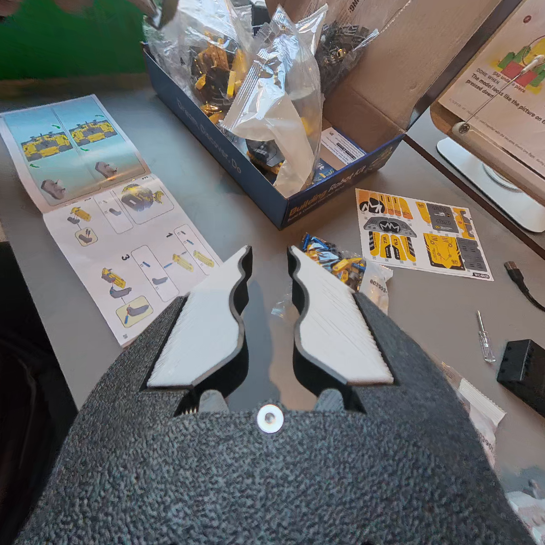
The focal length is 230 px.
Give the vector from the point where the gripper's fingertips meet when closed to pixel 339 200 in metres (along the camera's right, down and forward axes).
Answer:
(0.099, -0.092, 0.182)

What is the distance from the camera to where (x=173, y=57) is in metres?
0.328

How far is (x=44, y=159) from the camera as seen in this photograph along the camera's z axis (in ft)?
0.909

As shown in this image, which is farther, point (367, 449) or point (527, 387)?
point (527, 387)

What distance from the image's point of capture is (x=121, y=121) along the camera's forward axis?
33.3cm

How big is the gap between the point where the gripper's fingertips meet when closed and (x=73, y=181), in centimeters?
27.7

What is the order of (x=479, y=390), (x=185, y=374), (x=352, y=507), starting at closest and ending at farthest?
1. (x=352, y=507)
2. (x=185, y=374)
3. (x=479, y=390)

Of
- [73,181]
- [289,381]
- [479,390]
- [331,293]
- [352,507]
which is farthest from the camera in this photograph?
[73,181]

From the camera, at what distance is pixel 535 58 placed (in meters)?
0.278

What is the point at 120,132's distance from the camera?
312 millimetres

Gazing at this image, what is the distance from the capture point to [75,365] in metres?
0.203

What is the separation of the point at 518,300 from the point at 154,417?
440mm

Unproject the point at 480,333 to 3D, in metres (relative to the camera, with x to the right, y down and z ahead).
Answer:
(0.252, 0.074, 0.277)

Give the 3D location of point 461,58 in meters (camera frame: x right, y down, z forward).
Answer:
(0.217, -0.245, 0.262)

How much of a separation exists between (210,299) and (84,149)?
0.334m

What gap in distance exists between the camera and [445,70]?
26.1 centimetres

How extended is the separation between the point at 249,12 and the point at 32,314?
553mm

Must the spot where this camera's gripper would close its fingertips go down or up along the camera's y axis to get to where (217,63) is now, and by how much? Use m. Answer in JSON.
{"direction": "up", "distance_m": 0.256}

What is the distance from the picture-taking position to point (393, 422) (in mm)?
55

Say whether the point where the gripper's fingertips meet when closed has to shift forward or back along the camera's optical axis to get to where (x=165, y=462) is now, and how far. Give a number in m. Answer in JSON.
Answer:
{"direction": "back", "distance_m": 0.108}

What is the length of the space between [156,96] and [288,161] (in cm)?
30.3

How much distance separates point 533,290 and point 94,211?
0.577m

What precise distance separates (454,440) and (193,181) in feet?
1.105

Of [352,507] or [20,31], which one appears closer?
[352,507]

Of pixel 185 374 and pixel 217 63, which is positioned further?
pixel 217 63

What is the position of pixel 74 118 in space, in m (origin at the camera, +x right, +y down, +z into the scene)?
(-0.275, -0.214, 0.318)

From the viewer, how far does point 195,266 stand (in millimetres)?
258
